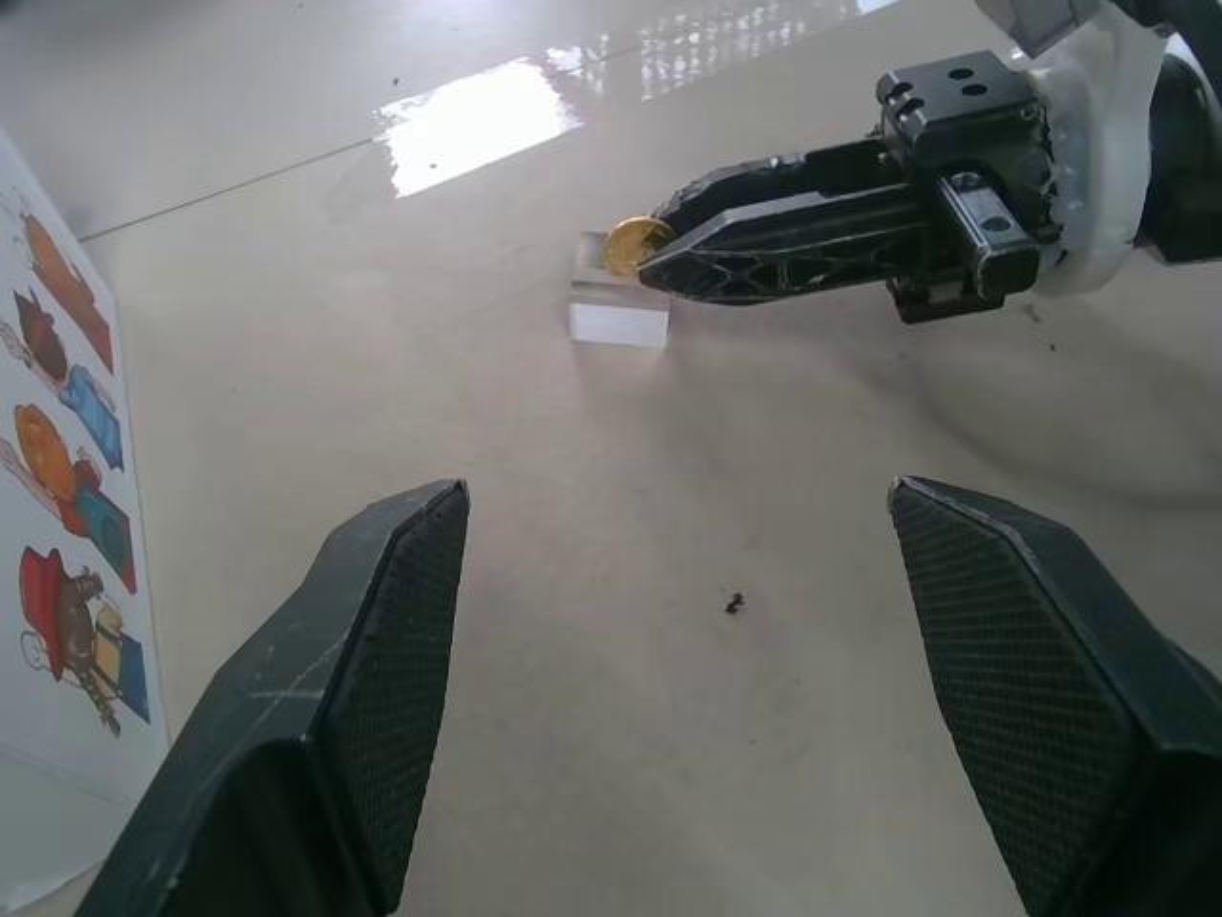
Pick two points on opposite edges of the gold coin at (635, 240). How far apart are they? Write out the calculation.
Real size ≈ 1.9 cm
Opposite edges: (610, 269), (655, 218)
Apparent size = √((655 − 610)² + (269 − 218)²) = 68 px
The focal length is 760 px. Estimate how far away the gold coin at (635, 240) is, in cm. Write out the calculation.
Depth = focal length × real size ÷ apparent size = 760 × 1.9 ÷ 68 = 21.2 cm
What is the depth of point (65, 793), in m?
0.121
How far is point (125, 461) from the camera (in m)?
0.194
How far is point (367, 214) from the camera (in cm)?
26.3
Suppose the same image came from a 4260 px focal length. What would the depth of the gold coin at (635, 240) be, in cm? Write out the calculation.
Depth = focal length × real size ÷ apparent size = 4260 × 1.9 ÷ 68 = 119.0 cm
